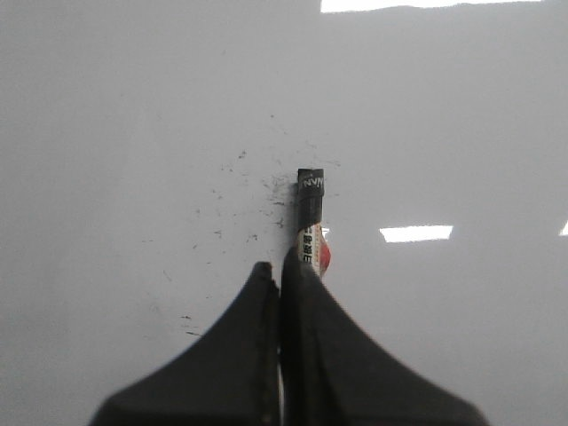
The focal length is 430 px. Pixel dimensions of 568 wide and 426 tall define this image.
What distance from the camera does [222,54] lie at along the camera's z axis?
37.8cm

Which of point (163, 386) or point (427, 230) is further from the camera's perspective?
point (427, 230)

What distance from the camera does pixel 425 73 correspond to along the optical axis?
14.81 inches

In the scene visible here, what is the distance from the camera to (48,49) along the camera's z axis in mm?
379

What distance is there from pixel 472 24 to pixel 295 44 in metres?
0.155

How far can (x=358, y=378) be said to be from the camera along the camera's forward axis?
66 mm

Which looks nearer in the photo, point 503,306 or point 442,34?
point 503,306

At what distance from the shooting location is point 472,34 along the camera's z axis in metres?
0.381

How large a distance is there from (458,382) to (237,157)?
0.250 metres

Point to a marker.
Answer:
[310, 214]

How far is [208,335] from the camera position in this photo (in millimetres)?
82

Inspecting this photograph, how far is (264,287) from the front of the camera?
105 mm

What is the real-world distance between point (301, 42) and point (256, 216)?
0.157 meters

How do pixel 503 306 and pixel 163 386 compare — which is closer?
pixel 163 386

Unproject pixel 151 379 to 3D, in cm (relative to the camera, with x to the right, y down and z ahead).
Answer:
(-1.9, 2.7, 6.4)

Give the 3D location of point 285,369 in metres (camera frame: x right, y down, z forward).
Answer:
(0.000, 0.041, 0.102)

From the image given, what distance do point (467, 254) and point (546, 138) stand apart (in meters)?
0.120

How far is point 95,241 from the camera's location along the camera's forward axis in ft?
1.168
